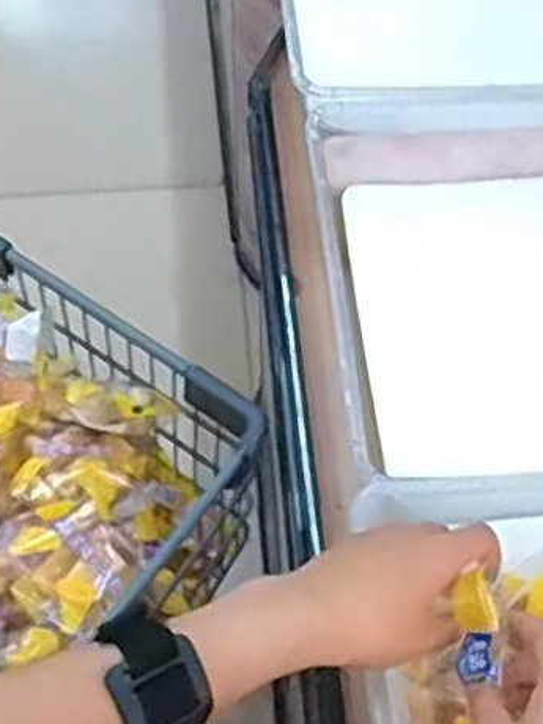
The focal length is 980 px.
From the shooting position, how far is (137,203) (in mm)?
1796

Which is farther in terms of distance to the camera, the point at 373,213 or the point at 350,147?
the point at 373,213

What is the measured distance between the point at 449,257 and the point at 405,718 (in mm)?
824

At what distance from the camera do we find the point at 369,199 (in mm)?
1235

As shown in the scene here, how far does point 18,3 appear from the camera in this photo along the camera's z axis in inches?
80.00

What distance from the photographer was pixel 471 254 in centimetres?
126.0

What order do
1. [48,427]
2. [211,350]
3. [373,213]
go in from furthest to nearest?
[211,350] → [373,213] → [48,427]

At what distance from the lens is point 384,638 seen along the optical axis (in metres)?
0.445

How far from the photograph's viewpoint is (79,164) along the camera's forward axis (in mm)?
1978

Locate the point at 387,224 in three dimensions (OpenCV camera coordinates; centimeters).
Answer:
(15.1, -17.8, 124.9)

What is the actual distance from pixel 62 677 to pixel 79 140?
1.738m

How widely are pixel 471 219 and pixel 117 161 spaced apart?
954mm

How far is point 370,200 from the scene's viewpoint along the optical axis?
1236 millimetres

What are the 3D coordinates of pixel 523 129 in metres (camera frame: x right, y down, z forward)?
(0.200, -0.185, 0.758)

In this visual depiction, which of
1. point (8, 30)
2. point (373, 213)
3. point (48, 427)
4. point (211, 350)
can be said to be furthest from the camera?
point (8, 30)

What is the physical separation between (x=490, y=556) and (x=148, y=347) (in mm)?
389

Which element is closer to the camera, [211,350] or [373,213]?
[373,213]

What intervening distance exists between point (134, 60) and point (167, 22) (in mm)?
114

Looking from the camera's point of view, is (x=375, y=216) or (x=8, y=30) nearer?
(x=375, y=216)

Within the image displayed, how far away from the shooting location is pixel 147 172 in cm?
197.4

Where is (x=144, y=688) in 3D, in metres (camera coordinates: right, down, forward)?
(-0.048, 0.123, 0.381)

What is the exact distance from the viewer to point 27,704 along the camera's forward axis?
1.177 ft

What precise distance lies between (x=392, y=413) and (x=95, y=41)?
3.754 ft
